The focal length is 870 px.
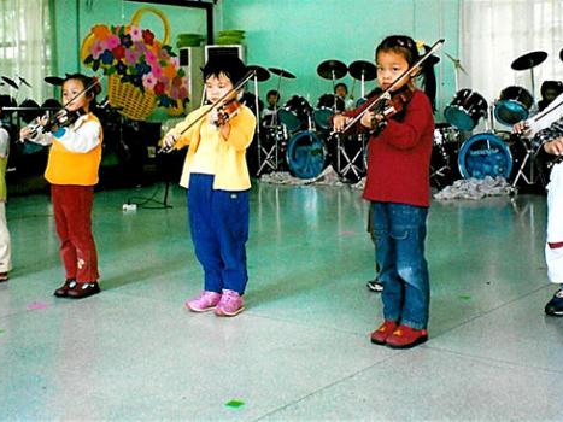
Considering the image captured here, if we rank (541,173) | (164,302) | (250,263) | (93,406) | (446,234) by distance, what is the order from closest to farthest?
1. (93,406)
2. (164,302)
3. (250,263)
4. (446,234)
5. (541,173)

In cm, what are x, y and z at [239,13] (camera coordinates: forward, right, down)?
(1259, -61, -286)

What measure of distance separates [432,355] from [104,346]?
1.29 metres

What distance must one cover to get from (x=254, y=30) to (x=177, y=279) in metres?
8.20

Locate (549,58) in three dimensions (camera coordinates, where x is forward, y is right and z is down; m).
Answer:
(9.69, 3.01, -1.71)

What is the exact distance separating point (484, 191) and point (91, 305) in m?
5.51

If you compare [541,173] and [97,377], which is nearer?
[97,377]

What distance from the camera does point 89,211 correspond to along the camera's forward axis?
4426 millimetres

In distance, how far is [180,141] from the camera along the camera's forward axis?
154 inches

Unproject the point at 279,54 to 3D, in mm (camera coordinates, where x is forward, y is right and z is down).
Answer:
(12165, -34, -2193)

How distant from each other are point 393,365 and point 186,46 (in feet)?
31.9

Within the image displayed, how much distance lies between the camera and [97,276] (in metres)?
4.44

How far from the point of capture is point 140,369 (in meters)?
3.14

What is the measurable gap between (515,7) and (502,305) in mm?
6744

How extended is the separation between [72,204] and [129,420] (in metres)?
1.88

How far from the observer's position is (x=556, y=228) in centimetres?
381

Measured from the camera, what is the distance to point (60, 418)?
2674mm

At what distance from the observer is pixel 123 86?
11.6m

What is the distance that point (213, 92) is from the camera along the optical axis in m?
3.82

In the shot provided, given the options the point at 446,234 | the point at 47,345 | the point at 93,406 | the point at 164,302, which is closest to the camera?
the point at 93,406

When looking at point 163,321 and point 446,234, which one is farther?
point 446,234

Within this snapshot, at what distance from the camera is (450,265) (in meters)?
5.02

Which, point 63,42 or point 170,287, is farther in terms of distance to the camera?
point 63,42
